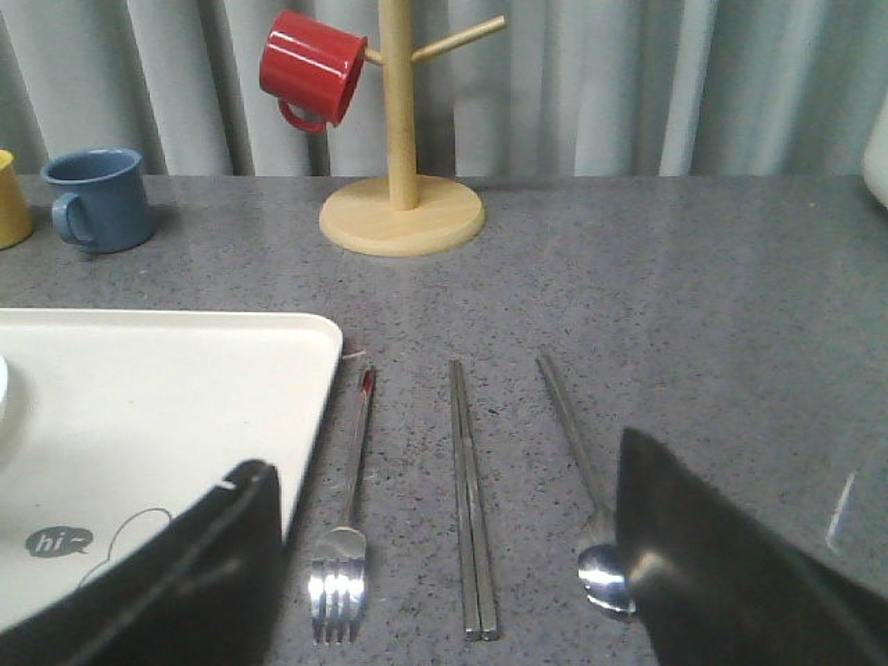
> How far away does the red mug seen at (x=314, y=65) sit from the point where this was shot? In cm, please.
Around 52.2 cm.
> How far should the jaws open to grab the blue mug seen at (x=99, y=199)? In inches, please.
Close to 2.9 in.
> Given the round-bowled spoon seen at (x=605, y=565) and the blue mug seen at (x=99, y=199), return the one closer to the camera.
The round-bowled spoon is closest.
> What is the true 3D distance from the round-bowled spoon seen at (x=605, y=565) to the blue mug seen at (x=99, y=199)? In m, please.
0.464 m
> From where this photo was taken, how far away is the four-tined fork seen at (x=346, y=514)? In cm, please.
Looks like 34.0 cm.
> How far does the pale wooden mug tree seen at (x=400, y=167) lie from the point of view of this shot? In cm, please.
It's roughly 59.5 cm from the lens.
